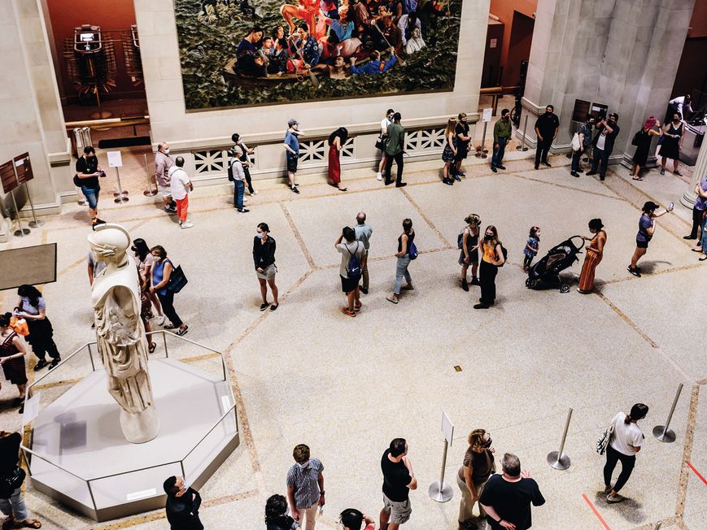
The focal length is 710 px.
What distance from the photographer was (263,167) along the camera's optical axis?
14623 millimetres

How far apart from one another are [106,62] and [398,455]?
14.0 m

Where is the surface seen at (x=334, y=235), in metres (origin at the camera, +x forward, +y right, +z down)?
(12.97, -0.34, -0.55)

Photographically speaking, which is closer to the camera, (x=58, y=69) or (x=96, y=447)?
(x=96, y=447)

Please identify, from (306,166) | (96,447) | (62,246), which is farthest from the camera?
(306,166)

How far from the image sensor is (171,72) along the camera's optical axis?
1311 centimetres

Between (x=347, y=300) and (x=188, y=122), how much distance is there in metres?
5.17

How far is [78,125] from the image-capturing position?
564 inches

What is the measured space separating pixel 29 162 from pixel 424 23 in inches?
314

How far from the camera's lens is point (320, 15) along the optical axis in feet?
44.2

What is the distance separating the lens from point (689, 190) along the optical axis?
569 inches

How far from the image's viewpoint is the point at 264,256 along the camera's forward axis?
401 inches

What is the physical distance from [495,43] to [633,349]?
11466 millimetres

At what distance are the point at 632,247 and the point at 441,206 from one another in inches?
144

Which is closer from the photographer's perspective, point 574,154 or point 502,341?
point 502,341

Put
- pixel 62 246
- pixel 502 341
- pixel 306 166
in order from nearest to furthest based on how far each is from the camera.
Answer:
pixel 502 341 → pixel 62 246 → pixel 306 166

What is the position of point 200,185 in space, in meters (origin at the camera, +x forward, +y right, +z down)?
(14.40, -3.11, -1.62)

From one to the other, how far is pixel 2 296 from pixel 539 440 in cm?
832

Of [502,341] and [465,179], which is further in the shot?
[465,179]

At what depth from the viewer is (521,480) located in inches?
254

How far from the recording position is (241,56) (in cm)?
1333

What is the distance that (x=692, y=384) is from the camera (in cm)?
974

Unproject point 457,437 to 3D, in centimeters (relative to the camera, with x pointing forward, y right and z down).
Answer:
(871, 128, 212)
